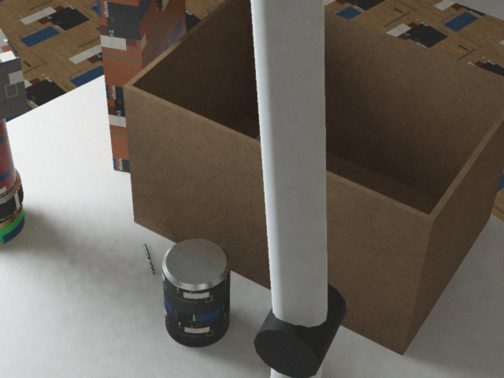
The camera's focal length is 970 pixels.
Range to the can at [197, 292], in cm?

102.6 cm

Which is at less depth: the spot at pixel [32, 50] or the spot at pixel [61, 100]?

the spot at pixel [61, 100]

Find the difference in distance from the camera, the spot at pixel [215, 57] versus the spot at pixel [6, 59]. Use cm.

18.1 cm

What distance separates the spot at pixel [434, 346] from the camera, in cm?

111.0 cm

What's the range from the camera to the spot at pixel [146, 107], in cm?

108.4 cm

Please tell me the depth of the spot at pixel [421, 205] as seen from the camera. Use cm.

126.9 cm

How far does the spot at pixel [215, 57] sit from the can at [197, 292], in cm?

34.8 cm

